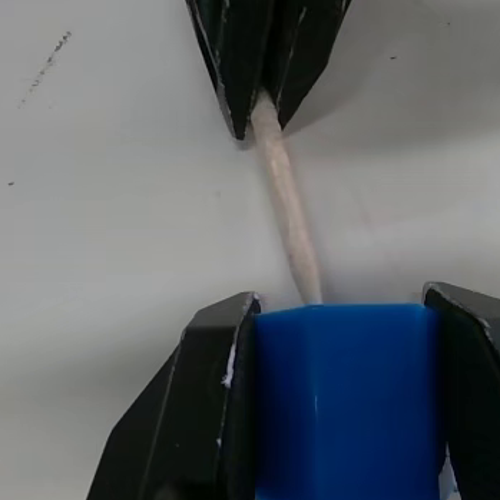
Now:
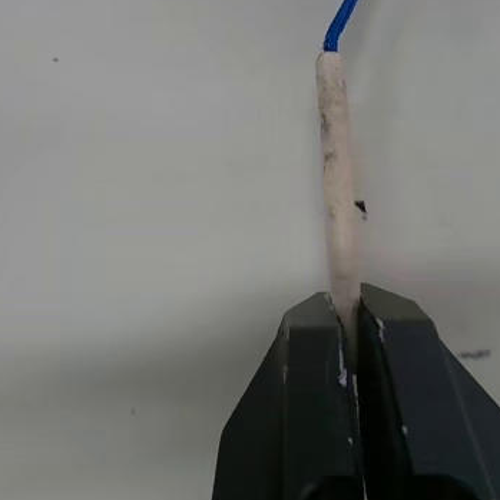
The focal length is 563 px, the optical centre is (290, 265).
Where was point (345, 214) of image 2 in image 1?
moved
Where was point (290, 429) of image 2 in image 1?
on the gripper
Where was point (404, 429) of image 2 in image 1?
on the gripper
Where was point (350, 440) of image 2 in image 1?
on the gripper
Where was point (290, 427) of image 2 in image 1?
on the gripper
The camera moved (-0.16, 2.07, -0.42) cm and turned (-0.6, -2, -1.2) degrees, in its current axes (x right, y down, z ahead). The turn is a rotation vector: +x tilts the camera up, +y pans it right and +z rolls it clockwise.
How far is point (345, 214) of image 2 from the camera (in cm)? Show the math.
Match in image 1: it moved, so can't triangulate
Estimated depth ≈ 9.8 cm
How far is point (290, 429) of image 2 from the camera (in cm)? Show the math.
Match in image 1: it moves with the camera, so can't triangulate
Estimated depth ≈ 6.2 cm
